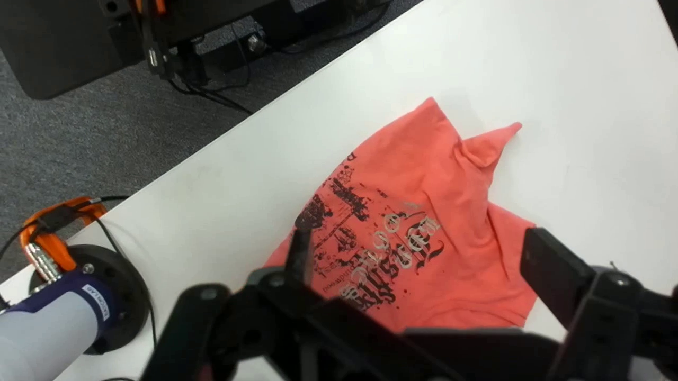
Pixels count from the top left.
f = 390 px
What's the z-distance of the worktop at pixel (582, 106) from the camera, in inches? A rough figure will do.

19

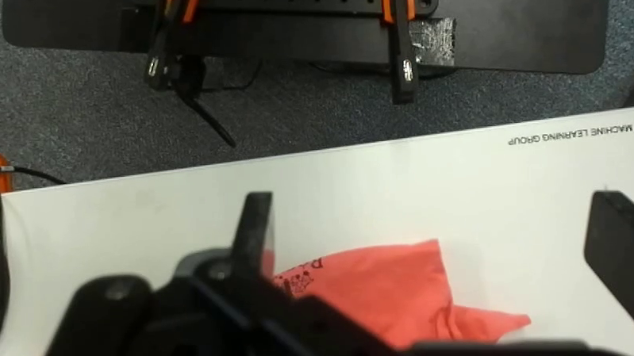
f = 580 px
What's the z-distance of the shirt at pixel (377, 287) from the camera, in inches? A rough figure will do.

22

